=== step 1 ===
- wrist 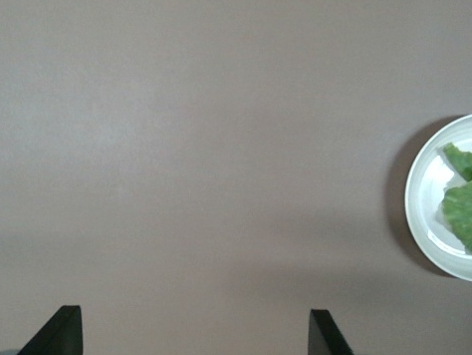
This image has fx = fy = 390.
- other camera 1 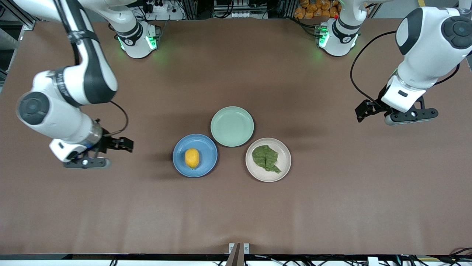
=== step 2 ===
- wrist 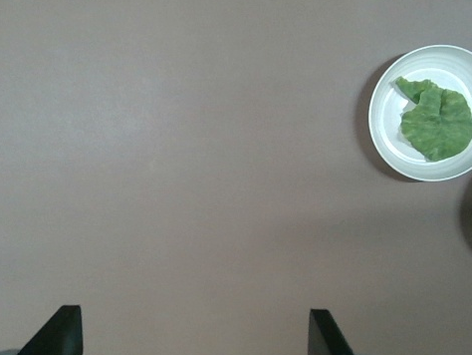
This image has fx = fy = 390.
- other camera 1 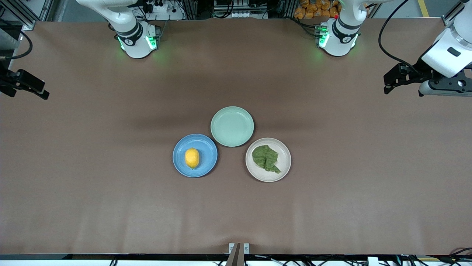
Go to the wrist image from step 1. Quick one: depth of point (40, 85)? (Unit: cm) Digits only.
45.3
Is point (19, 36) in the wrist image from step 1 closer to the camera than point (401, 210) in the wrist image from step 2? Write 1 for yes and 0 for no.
1
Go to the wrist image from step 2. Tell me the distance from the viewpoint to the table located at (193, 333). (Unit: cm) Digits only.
62.8
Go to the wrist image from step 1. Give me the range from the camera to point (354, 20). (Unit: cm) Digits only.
46.5
